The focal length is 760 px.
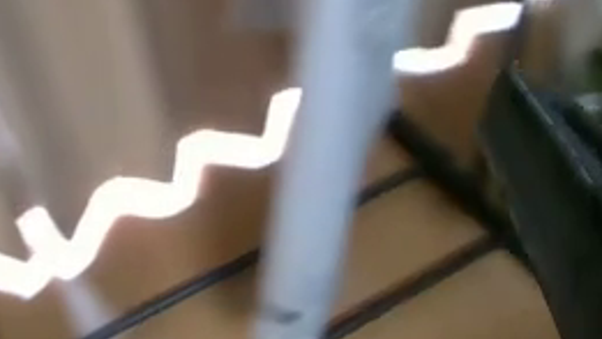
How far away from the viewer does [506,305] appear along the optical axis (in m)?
1.103

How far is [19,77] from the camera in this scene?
89.1 cm

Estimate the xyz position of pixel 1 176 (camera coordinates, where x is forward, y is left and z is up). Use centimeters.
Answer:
(97.2, 40.5, -1.0)

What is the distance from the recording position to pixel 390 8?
462 mm

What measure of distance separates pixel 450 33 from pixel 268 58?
0.369 metres

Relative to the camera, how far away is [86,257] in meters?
1.123

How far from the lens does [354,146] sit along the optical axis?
0.545m

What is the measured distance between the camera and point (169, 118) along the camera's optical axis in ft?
3.643

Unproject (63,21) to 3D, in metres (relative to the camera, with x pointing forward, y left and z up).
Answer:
(0.887, 0.291, 0.182)

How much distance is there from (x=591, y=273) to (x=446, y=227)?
105.5 cm

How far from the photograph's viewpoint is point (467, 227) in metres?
1.176

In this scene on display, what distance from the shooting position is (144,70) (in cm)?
101.6

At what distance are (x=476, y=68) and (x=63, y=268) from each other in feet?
2.525

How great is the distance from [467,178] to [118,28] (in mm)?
564

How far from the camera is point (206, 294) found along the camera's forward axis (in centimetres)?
109.3

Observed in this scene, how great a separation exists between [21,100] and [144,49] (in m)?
0.178

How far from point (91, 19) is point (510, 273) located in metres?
0.674

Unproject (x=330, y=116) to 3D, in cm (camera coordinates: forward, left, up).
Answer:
(53.0, -1.8, 3.7)
